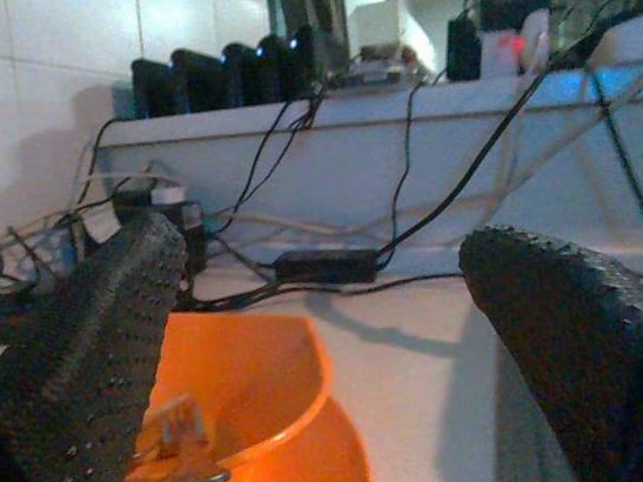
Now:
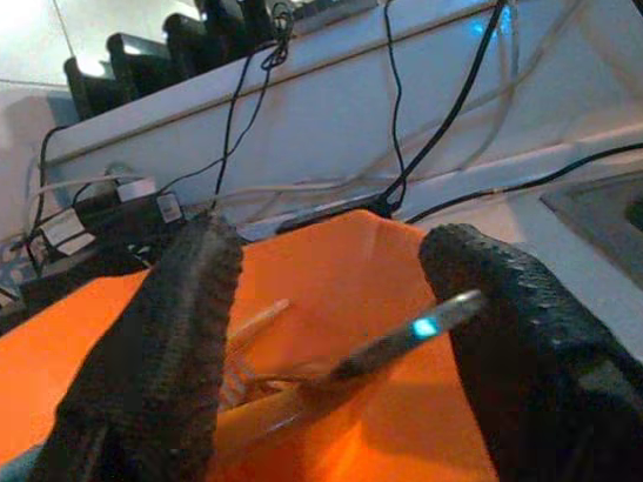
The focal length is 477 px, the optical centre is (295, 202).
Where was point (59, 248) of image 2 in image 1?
[92, 235]
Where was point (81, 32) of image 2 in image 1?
[154, 28]
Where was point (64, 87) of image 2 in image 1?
[128, 78]
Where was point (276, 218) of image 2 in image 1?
[282, 244]
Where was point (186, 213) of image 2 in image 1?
[206, 222]
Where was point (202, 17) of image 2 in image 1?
[258, 51]
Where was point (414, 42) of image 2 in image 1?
[431, 125]
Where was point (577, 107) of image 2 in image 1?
[560, 220]
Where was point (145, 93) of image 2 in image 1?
[195, 109]
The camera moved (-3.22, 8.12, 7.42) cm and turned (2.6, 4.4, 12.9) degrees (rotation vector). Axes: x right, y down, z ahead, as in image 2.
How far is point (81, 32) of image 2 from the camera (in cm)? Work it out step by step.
Same point in image 1: (154, 28)
Lens distortion: small
Corrected for the turn = (154, 28) rotated by (-2.6, -4.4, -12.9) degrees = (82, 88)
Shift in y = 88 - 32 = 56 px
Pixels from centre = 88 - 202 = -114 px
Depth = (focal length × move down - pixels from centre × move ahead) / shift = (477 × 8.12 - (-114) × 7.42) / 56 = (3873.24 - (-845.88)) / 56 = 4719.12 / 56 = 84.3 cm
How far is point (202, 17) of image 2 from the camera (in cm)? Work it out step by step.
Same point in image 1: (258, 51)
Lens distortion: small
Corrected for the turn = (258, 51) rotated by (-2.6, -4.4, -12.9) degrees = (191, 89)
Shift in y = 89 - 17 = 72 px
Pixels from centre = 89 - 202 = -113 px
Depth = (focal length × move down - pixels from centre × move ahead) / shift = (477 × 8.12 - (-113) × 7.42) / 72 = (3873.24 - (-838.46)) / 72 = 4711.7 / 72 = 65.4 cm
